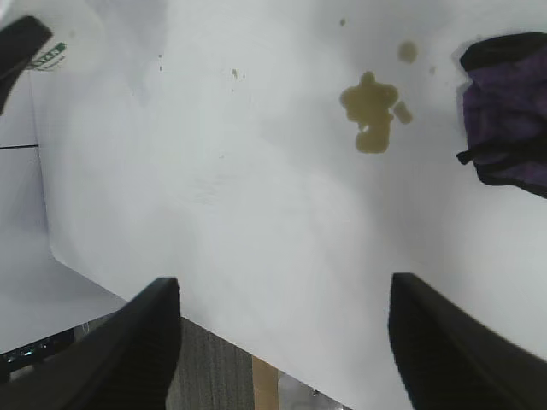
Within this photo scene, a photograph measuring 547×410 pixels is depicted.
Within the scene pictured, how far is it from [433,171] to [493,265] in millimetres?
74

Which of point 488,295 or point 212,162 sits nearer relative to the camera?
point 488,295

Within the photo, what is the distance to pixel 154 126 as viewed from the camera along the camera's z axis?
54.1cm

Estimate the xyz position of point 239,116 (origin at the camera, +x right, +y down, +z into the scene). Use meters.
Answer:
(-0.037, -0.079, 0.438)

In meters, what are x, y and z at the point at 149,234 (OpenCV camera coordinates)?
(-0.169, 0.052, 0.583)

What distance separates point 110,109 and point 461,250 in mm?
489

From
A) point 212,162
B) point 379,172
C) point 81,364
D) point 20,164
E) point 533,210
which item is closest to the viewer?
point 81,364

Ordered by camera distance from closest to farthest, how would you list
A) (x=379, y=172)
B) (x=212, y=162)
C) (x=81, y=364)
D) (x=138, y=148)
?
1. (x=81, y=364)
2. (x=379, y=172)
3. (x=212, y=162)
4. (x=138, y=148)

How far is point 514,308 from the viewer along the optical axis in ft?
0.955

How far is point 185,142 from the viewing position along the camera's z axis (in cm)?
50.4

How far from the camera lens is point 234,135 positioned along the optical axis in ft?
1.465

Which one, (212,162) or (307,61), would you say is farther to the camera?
(212,162)

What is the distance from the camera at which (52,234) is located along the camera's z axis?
809 mm

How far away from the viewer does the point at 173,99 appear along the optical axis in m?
0.507

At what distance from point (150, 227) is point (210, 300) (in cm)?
13.7

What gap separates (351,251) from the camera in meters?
0.370

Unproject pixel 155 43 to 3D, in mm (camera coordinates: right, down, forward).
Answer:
(-140, -177, 515)

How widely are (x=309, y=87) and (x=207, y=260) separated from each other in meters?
0.239

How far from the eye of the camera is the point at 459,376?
8.1 centimetres

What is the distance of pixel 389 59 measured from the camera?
32.4cm

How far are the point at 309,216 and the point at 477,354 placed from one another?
317mm

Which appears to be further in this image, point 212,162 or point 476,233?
point 212,162

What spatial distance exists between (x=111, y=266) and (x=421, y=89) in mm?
530
